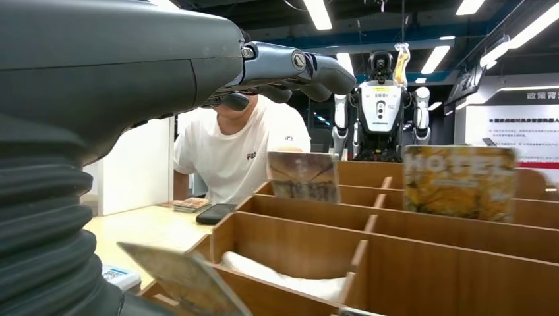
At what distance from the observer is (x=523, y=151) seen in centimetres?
533.7

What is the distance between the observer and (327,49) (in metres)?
4.255

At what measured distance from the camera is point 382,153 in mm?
2095

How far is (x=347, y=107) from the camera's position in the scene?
214.0 cm
